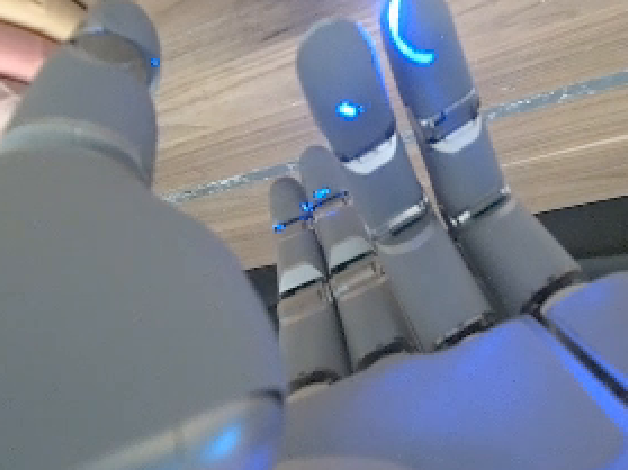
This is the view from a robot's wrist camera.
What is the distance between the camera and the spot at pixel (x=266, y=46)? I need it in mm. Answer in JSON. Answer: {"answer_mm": 245}
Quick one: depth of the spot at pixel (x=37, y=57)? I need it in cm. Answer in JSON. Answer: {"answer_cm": 20.2}
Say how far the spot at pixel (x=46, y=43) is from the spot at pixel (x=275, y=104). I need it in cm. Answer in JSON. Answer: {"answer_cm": 11.9}
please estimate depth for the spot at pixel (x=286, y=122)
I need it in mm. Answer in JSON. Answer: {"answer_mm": 315}
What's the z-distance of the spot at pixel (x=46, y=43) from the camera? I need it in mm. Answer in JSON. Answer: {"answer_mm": 205}
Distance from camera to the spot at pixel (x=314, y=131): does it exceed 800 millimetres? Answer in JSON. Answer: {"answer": false}
